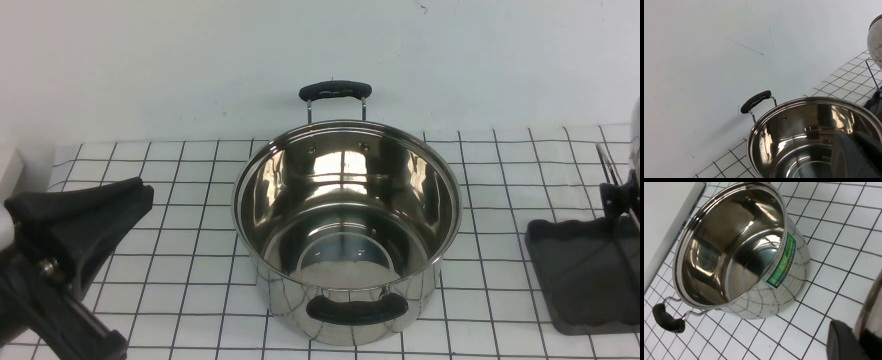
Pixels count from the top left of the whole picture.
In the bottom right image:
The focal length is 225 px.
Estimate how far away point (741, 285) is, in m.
0.475
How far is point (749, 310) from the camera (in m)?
0.350
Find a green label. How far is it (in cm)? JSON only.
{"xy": [782, 261], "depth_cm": 31.6}
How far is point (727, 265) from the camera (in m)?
0.490
